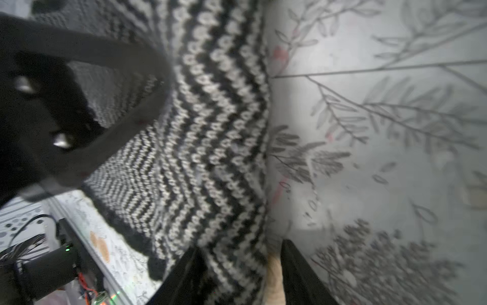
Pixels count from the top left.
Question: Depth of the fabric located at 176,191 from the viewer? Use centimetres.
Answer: Approximately 8.8 cm.

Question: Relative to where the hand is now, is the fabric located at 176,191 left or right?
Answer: I'm going with left.

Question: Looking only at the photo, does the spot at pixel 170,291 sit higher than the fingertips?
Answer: No.

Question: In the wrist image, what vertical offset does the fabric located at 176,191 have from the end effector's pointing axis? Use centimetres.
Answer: Around 3.2 cm up, I think.

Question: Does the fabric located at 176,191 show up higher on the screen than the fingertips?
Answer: Yes.

